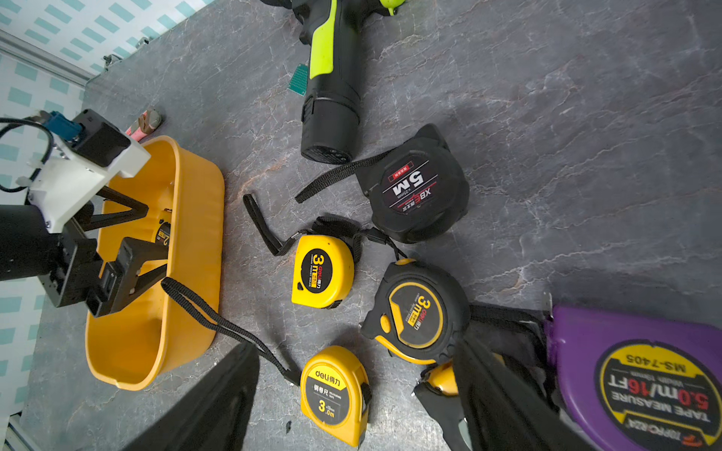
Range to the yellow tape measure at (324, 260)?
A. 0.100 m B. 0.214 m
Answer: B
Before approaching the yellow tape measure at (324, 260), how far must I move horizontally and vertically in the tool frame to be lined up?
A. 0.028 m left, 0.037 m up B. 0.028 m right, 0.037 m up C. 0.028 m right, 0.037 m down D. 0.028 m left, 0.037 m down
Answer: D
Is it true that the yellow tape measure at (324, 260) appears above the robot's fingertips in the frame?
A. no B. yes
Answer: B
